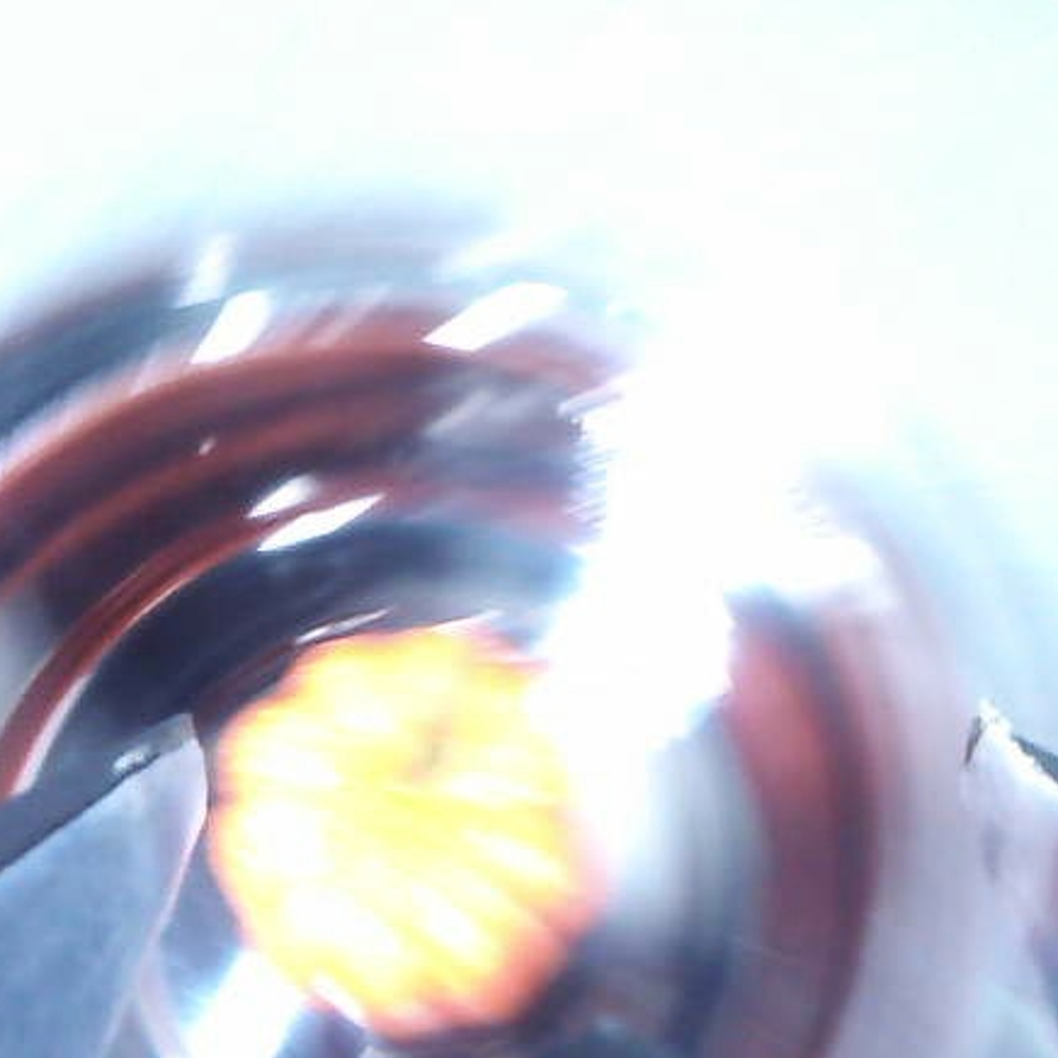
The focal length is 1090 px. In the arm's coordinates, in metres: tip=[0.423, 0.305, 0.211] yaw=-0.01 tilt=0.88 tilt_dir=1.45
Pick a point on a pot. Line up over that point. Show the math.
Pot: pixel (86, 566)
Going straight down, the gripper lands at: (519, 890)
Gap right in the picture ≈ -0.102 m
Gap up in the picture ≈ 0.075 m
Picture right, in the arm's axes = (cos(yaw), sin(yaw)) = (cos(-0.01), sin(-0.01)) = (1.000, -0.010)
Picture up, in the arm's axes = (-sin(yaw), cos(yaw)) = (0.010, 1.000)
Move = gap right × picture right + gap up × picture up = -0.102 × (1.000, -0.010) + 0.075 × (0.010, 1.000) = (-0.101, 0.076) m
New position = tip + move = (0.423, 0.305) + (-0.101, 0.076) = (0.322, 0.381) m
Distance to move = √((-0.101)² + 0.076²) = 0.126 m
Lined up before the move (within 0.02 m)? 0.126 ≥ 0.02, so no
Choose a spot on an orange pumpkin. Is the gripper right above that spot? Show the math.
Orange pumpkin: pixel (401, 833)
Going straight down, the gripper lands at: (519, 890)
Gap right in the picture ≈ -0.023 m
Gap up in the picture ≈ 0.010 m
Picture right, in the arm's axes = (cos(yaw), sin(yaw)) = (cos(-0.01), sin(-0.01)) = (1.000, -0.010)
Picture up, in the arm's axes = (-sin(yaw), cos(yaw)) = (0.010, 1.000)
Move = gap right × picture right + gap up × picture up = -0.023 × (1.000, -0.010) + 0.010 × (0.010, 1.000) = (-0.023, 0.010) m
New position = tip + move = (0.423, 0.305) + (-0.023, 0.010) = (0.400, 0.315) m
Distance to move = √((-0.023)² + 0.010²) = 0.025 m
Lined up (within 0.02 m)? 0.025 ≥ 0.02, so no
